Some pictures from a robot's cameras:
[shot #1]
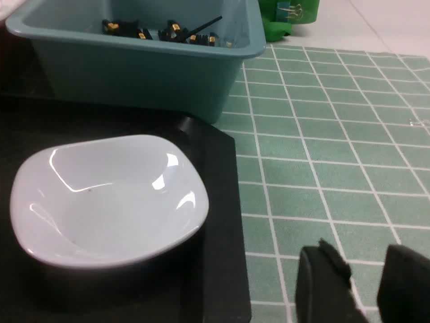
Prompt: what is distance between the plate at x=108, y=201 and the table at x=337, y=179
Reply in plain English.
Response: The Euclidean distance from the plate at x=108, y=201 to the table at x=337, y=179 measures 205 mm.

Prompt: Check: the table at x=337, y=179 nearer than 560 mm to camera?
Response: yes

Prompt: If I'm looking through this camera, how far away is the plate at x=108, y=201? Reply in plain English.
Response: The depth of the plate at x=108, y=201 is 311 mm.

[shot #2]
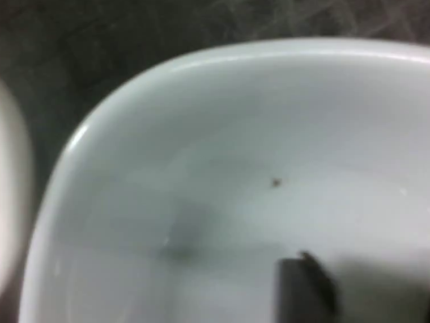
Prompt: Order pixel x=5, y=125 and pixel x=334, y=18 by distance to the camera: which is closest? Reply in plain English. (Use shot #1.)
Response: Between pixel x=5, y=125 and pixel x=334, y=18, the one closer to the camera is pixel x=5, y=125.

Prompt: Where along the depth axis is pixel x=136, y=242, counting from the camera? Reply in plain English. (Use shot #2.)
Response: The distance from the camera to pixel x=136, y=242 comes out to 128 mm.

